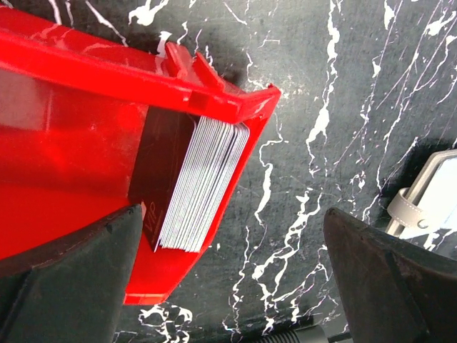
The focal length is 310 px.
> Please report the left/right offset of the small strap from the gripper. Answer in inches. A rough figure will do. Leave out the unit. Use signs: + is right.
6
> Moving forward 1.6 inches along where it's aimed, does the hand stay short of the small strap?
yes
